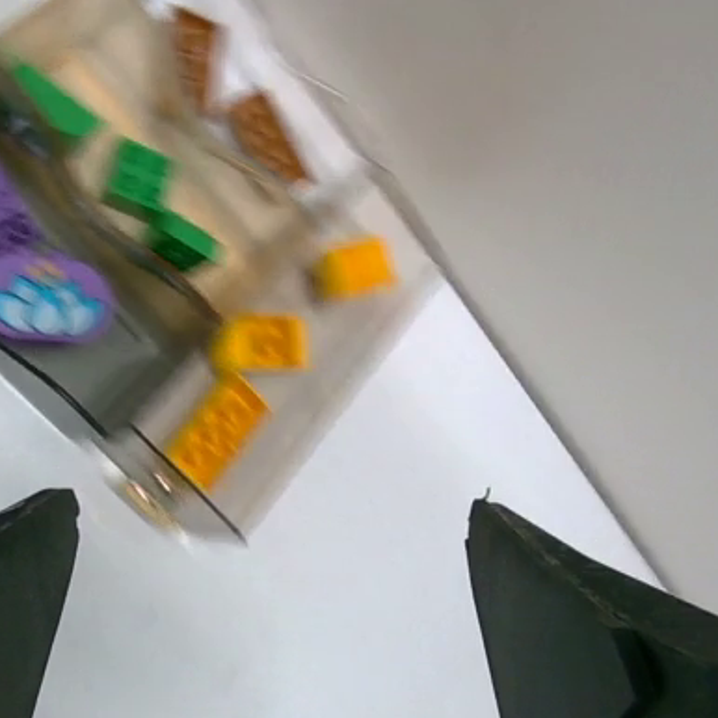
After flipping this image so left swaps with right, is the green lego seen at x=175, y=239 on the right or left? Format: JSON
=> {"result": "right"}
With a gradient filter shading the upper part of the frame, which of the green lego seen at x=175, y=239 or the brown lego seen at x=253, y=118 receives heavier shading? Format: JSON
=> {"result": "the brown lego"}
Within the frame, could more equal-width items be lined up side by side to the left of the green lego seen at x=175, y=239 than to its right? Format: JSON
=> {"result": "no"}
